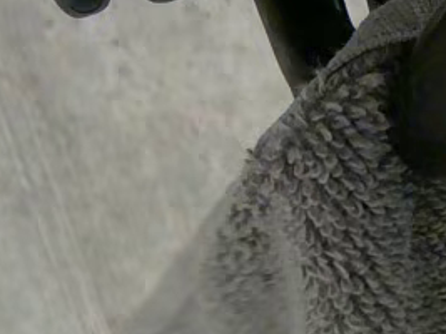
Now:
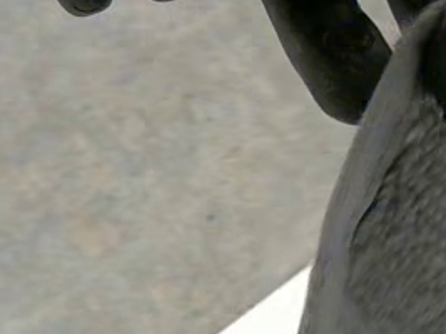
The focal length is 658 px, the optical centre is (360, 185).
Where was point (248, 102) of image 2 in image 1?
out of view
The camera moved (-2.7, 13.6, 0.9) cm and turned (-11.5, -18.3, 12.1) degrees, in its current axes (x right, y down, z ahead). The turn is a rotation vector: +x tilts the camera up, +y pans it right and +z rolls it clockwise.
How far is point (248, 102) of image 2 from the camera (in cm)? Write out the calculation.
Same point in image 1: out of view, so can't triangulate
Depth by eye: about 65.7 cm
